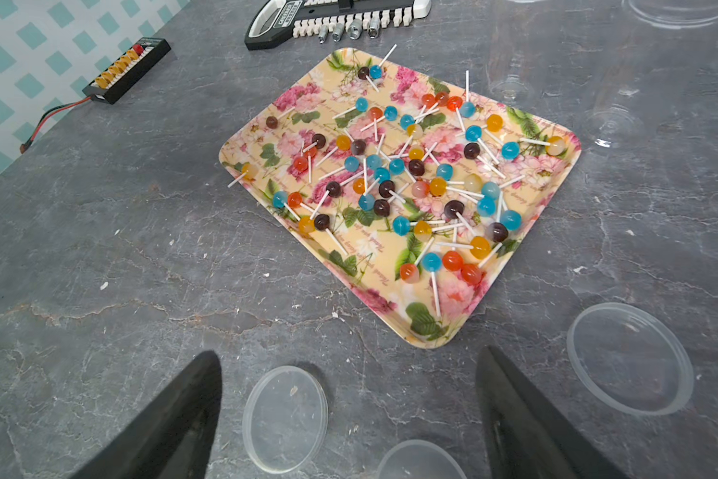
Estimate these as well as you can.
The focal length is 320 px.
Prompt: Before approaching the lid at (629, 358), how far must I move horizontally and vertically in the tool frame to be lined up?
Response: The gripper should go 16.7 cm to the right and 7.9 cm down.

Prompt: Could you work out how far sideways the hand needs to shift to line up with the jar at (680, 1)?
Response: Estimate: 19.7 cm to the right.

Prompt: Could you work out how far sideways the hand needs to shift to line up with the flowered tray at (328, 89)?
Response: Estimate: 2.4 cm to the left.

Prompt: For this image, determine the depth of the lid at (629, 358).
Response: 19.0 cm.

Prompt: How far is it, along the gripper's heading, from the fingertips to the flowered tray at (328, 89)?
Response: Estimated 34.8 cm.

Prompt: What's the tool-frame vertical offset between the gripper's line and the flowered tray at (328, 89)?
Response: Should be 1.5 cm up.

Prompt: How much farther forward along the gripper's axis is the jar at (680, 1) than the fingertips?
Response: About 15.6 cm along the axis.

